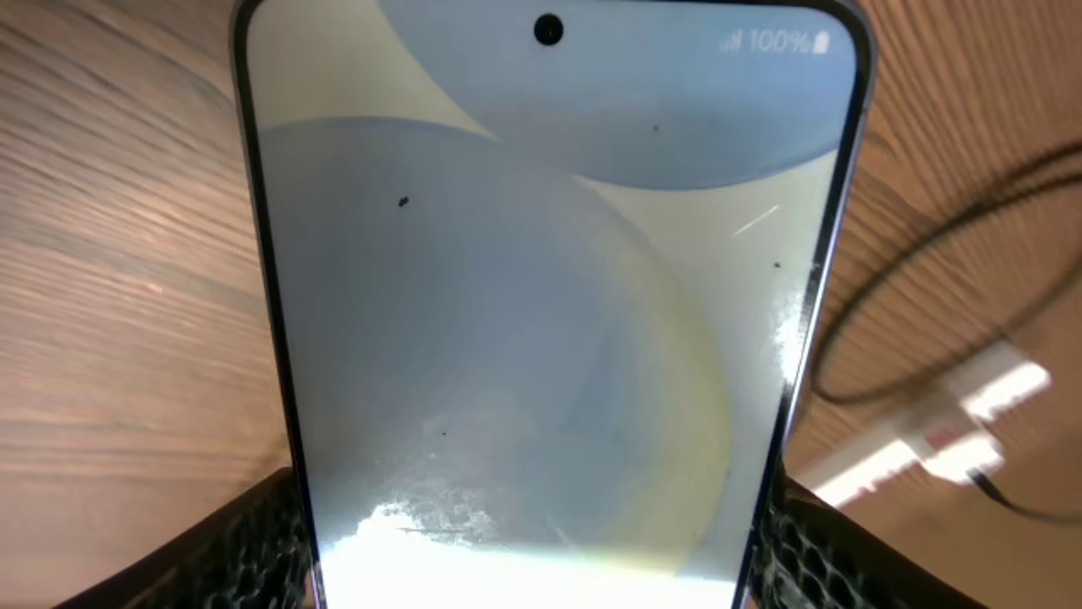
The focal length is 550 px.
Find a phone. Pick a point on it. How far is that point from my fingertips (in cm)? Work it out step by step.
Where the fingertips would meet: at (537, 500), depth: about 9.5 cm
Phone: at (550, 170), depth: about 6.7 cm
Ahead = object depth - fingertip depth = 6.7 - 9.5 = -2.8 cm
Right of the fingertips: about 0.2 cm
Down from the fingertips: about -5.0 cm
Distance = sqrt(ahead^2 + right^2 + down^2) = sqrt((-2.8)^2 + 0.2^2 + (-5.0)^2) = 5.7 cm
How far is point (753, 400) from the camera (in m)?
0.076
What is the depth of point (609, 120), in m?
0.065
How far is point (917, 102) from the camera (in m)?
0.219
